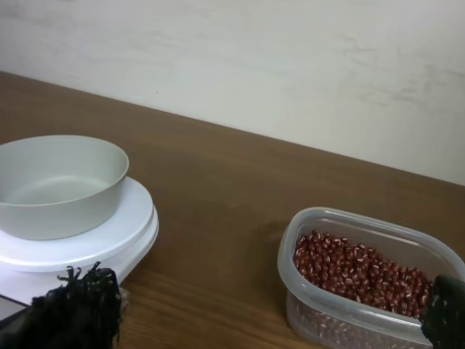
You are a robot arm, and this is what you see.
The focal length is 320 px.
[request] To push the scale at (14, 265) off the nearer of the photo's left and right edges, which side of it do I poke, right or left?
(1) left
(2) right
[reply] (2) right
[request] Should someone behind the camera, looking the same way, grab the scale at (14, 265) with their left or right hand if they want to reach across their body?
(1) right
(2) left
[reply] (1) right
